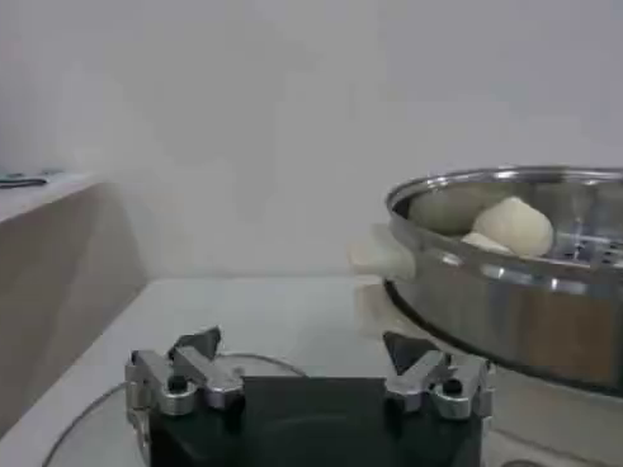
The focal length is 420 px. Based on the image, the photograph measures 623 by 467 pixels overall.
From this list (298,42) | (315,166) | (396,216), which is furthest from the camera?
(315,166)

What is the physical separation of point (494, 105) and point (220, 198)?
465 millimetres

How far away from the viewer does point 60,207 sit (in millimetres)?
753

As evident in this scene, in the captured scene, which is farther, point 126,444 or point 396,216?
point 126,444

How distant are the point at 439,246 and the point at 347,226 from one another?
46.1cm

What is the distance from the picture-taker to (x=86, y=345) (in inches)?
33.73

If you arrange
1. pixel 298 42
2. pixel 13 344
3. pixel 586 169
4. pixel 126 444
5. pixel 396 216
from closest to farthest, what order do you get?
pixel 396 216 → pixel 126 444 → pixel 586 169 → pixel 298 42 → pixel 13 344

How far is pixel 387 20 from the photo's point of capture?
0.63m

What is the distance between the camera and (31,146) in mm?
720

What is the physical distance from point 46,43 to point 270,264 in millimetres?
534

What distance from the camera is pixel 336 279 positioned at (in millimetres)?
734

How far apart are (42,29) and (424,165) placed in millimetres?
668

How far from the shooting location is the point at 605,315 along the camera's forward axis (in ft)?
0.72

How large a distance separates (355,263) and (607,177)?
0.30 m

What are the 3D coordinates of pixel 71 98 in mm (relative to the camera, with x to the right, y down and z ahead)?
(-414, -233, 691)

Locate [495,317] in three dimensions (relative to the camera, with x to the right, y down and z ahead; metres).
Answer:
(0.108, 0.050, 0.254)

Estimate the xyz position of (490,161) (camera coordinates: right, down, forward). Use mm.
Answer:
(281, -113, 680)

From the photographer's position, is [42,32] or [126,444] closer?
[126,444]

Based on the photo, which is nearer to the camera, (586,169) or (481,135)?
(586,169)

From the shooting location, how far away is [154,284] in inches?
29.74

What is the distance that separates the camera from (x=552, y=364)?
24.2 centimetres

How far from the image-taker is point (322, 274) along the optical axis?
0.76 m

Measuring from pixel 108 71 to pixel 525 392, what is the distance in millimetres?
726
